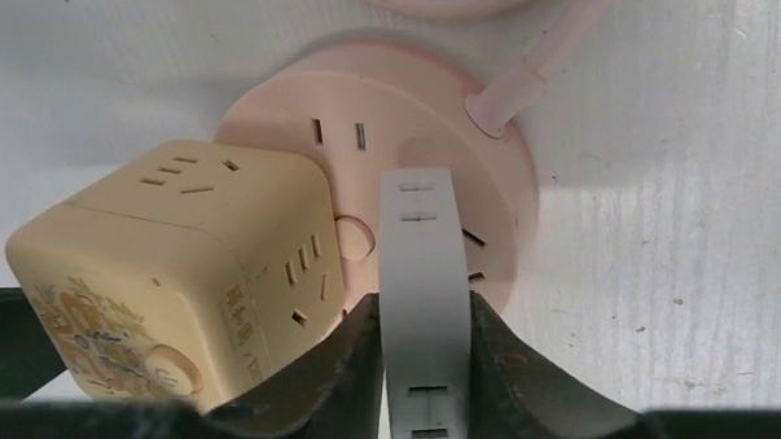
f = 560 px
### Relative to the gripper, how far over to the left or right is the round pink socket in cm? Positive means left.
0.8

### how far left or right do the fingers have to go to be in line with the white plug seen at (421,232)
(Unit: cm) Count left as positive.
0.1

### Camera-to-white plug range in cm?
11.5

